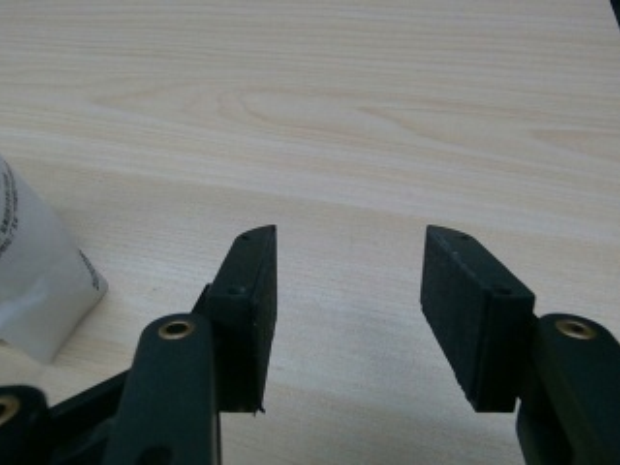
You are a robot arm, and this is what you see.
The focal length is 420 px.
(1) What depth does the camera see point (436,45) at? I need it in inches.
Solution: 10.3
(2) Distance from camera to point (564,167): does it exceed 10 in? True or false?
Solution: False
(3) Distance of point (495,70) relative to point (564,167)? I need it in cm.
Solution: 8.2
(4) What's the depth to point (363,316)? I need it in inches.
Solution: 6.1
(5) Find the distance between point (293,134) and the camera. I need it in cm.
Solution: 21.8
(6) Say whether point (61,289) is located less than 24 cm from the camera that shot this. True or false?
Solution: True
